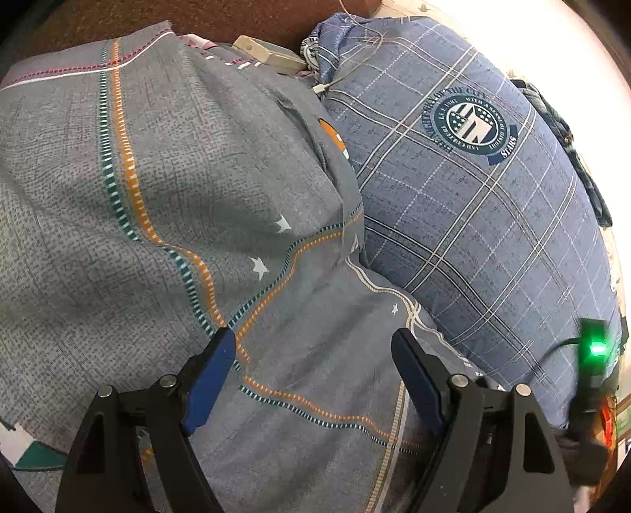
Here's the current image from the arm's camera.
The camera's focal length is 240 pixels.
Q: Report the depth value at the point at x=248, y=413.
A: Roughly 148 mm.
Q: depth from camera for the point at x=374, y=184
A: Roughly 322 mm.
Q: From where the camera sits, does the point at x=142, y=213 lie nearer than the point at x=378, y=186? Write 1 for yes and 0 for no.
A: 1
Q: Work out how far the point at x=166, y=112 is from the camera's viewpoint.
A: Roughly 85 mm.
Q: Verify: the point at x=333, y=72 has smaller depth from the camera than the point at x=261, y=224. Write 1 for yes and 0 for no.
A: 0
